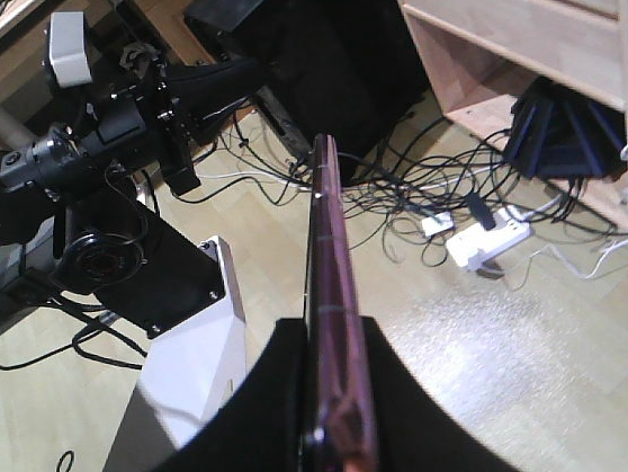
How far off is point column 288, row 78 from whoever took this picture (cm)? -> 146.0
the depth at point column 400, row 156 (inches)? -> 64.9
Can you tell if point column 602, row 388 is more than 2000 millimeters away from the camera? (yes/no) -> No.
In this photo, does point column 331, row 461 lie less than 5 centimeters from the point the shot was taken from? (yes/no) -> No.
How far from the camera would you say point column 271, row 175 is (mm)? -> 1918
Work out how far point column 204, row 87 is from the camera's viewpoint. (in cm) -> 40.8
